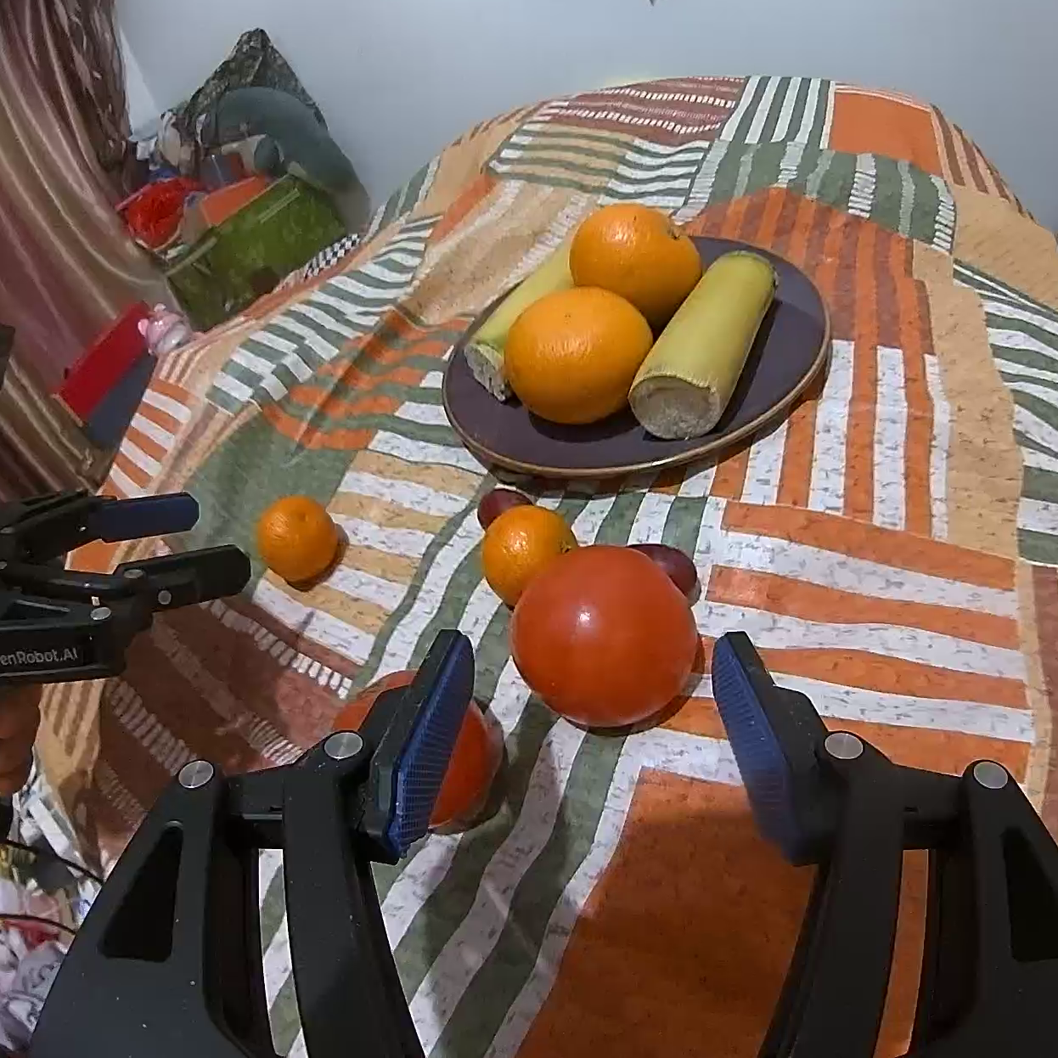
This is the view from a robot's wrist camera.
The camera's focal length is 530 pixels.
Jaw opening for the red tomato at (602, 627)? Say it as you would aloud.

five centimetres

Next: the orange at (578, 346) or the red tomato at (602, 627), which is closer to the camera?

the red tomato

